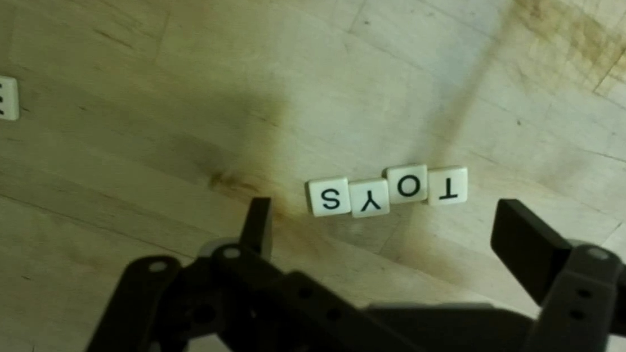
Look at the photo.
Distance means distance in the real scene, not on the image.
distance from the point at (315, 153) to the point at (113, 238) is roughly 11.3 centimetres
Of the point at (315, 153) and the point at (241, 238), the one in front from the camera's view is the point at (241, 238).
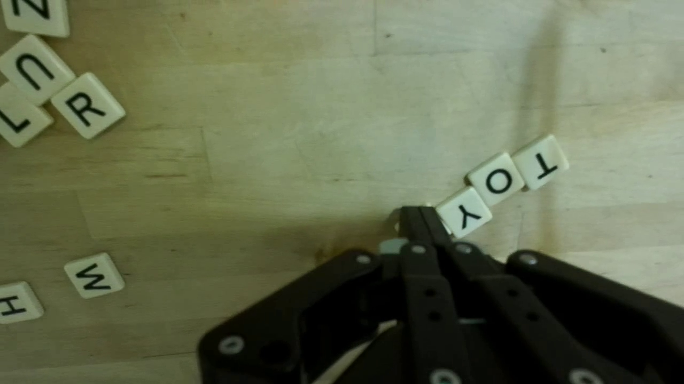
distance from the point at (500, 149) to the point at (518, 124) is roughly 1.2 centimetres
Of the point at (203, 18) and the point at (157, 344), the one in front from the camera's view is the point at (203, 18).
